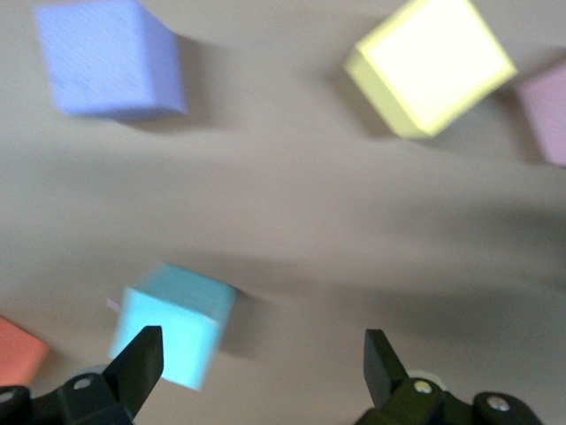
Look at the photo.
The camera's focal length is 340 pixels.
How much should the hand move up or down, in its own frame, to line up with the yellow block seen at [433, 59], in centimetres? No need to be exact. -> It's 15 cm up in the gripper's frame.
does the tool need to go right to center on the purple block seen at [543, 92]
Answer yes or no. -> Yes
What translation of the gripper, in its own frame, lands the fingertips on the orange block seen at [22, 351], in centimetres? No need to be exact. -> In gripper coordinates, the offset from the fingertips to the orange block seen at [22, 351] is 21 cm left, 6 cm down and 12 cm forward.
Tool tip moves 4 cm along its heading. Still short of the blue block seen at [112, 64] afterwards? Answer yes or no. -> Yes
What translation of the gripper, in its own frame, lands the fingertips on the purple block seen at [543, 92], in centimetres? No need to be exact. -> Shift 19 cm right, 14 cm up and 8 cm forward.
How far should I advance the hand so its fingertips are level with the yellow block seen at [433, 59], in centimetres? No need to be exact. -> The yellow block seen at [433, 59]: 4 cm.
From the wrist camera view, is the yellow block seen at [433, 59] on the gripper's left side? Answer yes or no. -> No
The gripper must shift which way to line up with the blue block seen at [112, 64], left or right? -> For the blue block seen at [112, 64], it's left.
